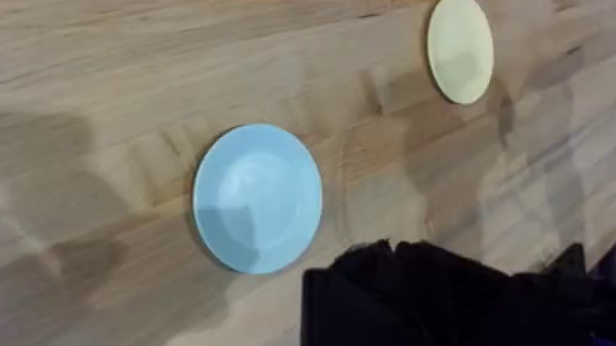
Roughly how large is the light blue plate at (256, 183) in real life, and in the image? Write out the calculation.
Physical size ≈ 11.4 cm
Edge pixels: (257, 124), (257, 272)
Apparent size = 272 - 124 = 148 px
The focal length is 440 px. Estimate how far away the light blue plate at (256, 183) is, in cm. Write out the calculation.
Distance = focal length · physical size / apparent size = 440 · 11.4 / 148 = 33.9 cm
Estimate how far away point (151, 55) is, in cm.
29.3
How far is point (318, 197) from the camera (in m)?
0.37
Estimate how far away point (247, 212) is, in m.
0.34
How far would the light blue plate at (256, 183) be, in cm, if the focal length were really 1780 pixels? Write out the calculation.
Distance = focal length · physical size / apparent size = 1780 · 11.4 / 148 = 137.1 cm
